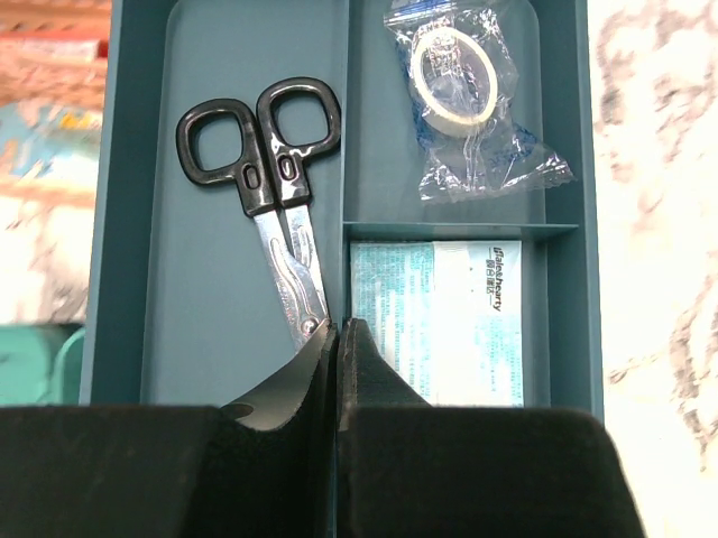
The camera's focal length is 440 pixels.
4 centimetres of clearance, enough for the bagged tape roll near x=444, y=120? Yes.
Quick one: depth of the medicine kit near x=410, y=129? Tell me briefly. 16.2 centimetres or so.
